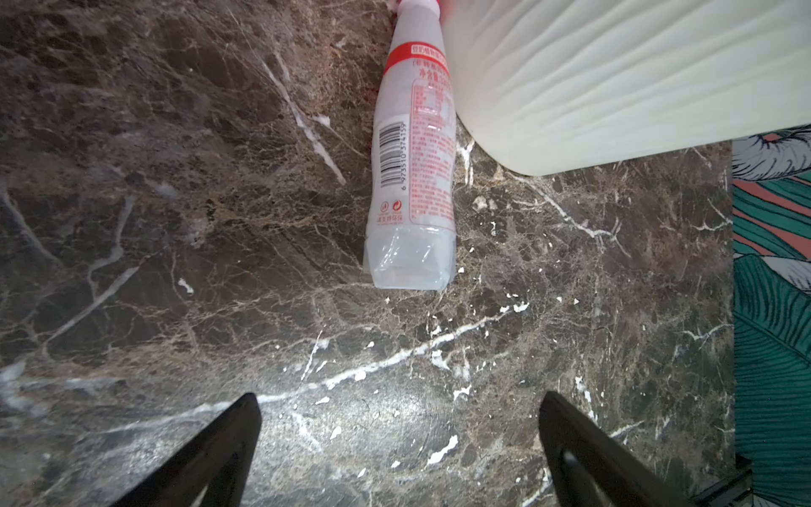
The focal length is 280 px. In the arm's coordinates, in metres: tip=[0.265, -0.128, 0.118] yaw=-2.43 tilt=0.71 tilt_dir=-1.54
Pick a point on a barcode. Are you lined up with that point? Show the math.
Barcode: at (393, 132)
Spot straight below the gripper: (322, 338)
Gap right in the image: about 0.028 m
Gap up in the image: about 0.117 m
Image right, in the arm's axes = (cos(yaw), sin(yaw)) = (cos(-2.43), sin(-2.43)) = (-0.757, -0.653)
Image up, in the arm's axes = (-sin(yaw), cos(yaw)) = (0.653, -0.757)
Move = gap right * image right + gap up * image up = 0.028 * (-0.757, -0.653) + 0.117 * (0.653, -0.757) = (0.055, -0.107) m
Goal = tip + move = (0.265, -0.128) + (0.055, -0.107) = (0.320, -0.235) m
Distance to move = sqrt(0.055^2 + (-0.107)^2) = 0.120 m
Lined up (within 0.02 m)? 0.120 >= 0.02, so no
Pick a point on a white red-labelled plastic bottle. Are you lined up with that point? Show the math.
White red-labelled plastic bottle: at (409, 254)
Spot straight below the gripper: (322, 338)
Gap right in the image: about 0.032 m
Gap up in the image: about 0.051 m
Image right, in the arm's axes = (cos(yaw), sin(yaw)) = (cos(-2.43), sin(-2.43)) = (-0.757, -0.653)
Image up, in the arm's axes = (-sin(yaw), cos(yaw)) = (0.653, -0.757)
Move = gap right * image right + gap up * image up = 0.032 * (-0.757, -0.653) + 0.051 * (0.653, -0.757) = (0.009, -0.060) m
Goal = tip + move = (0.265, -0.128) + (0.009, -0.060) = (0.274, -0.188) m
Distance to move = sqrt(0.009^2 + (-0.060)^2) = 0.061 m
Lined up (within 0.02 m)? 0.061 >= 0.02, so no
